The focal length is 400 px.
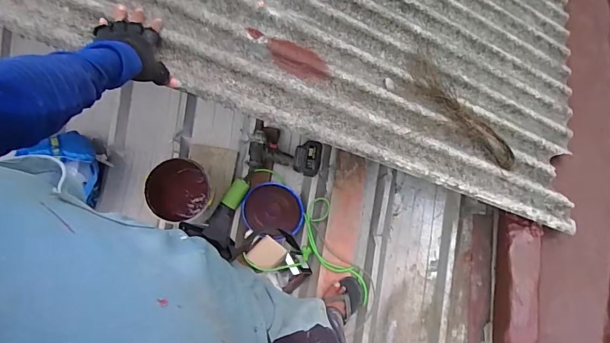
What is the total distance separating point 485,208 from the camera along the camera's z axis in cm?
139.3

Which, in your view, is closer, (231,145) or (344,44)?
(344,44)

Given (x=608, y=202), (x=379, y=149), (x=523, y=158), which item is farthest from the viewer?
(x=608, y=202)

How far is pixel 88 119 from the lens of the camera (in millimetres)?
1497

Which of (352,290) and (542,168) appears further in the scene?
(352,290)

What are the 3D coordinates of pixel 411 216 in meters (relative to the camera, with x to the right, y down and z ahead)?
(0.386, 0.163, 1.433)

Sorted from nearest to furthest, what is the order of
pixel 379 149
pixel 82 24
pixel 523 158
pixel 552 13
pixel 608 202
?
pixel 82 24, pixel 379 149, pixel 523 158, pixel 608 202, pixel 552 13

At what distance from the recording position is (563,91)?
1.295 m

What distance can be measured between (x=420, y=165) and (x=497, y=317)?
0.555m

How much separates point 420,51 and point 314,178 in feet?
1.951

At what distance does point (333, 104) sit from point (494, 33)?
2.218 feet

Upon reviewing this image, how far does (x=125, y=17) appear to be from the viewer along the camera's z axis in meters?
0.715

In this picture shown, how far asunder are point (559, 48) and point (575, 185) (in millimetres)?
470

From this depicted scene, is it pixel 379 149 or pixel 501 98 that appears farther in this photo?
pixel 501 98

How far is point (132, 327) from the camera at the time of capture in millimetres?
197

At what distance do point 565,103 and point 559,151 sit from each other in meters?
0.183

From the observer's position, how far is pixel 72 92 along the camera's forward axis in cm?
49.5

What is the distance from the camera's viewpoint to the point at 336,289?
1.289 meters

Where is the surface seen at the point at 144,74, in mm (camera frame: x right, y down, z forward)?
(-269, -162, 666)

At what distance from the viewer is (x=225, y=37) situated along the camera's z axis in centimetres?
81.3

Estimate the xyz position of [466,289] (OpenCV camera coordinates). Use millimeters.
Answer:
(570, 416, 1394)

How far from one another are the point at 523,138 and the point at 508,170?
5.73 inches

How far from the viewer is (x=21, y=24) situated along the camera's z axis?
2.139 ft
